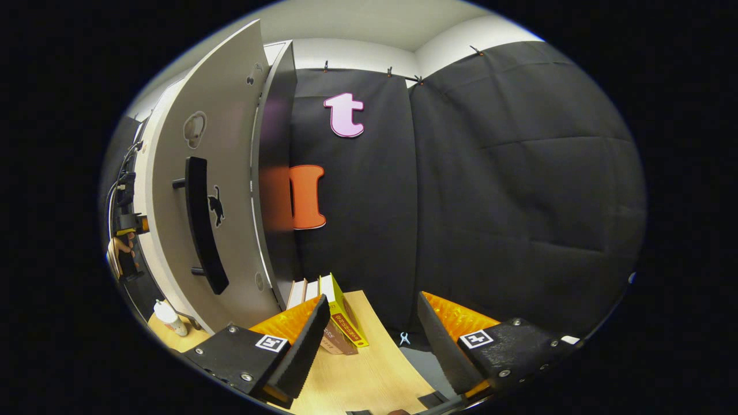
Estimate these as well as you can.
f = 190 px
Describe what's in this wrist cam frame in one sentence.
A gripper's two jaws are in front of a wooden surface with some books on it, with a cabinet door on the left and dark curtains with letter cutouts behind.
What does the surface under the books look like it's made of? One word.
Wood
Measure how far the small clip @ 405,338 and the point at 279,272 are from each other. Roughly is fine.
Around 570 millimeters.
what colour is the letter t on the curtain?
The letter t is pinkish purple.
